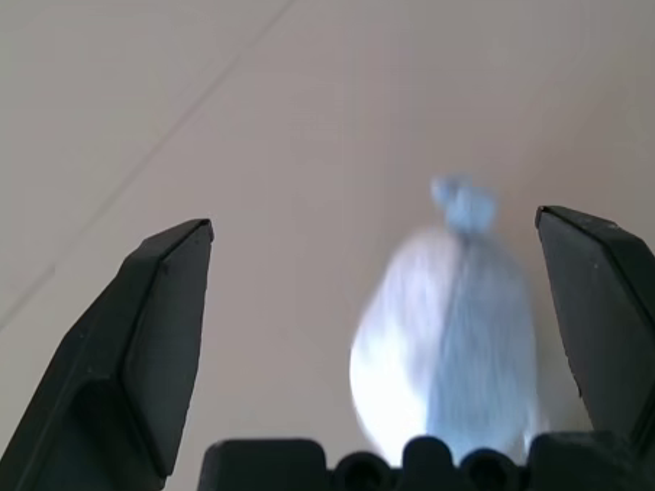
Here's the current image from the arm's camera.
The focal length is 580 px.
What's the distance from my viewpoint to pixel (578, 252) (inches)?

4.1

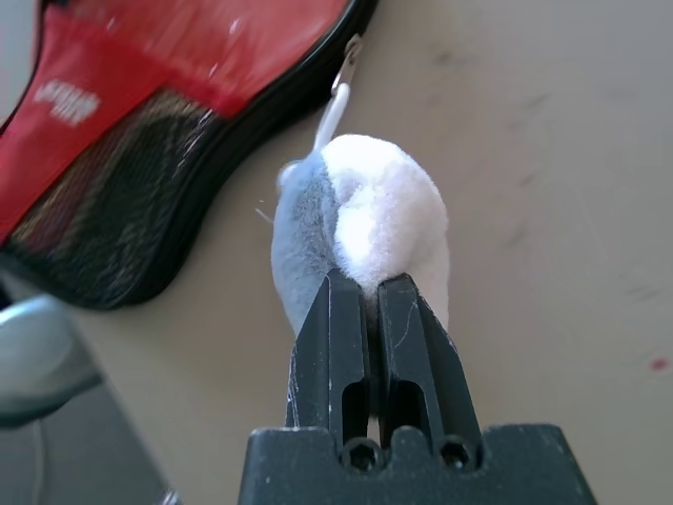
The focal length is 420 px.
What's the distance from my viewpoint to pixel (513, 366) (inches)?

7.3

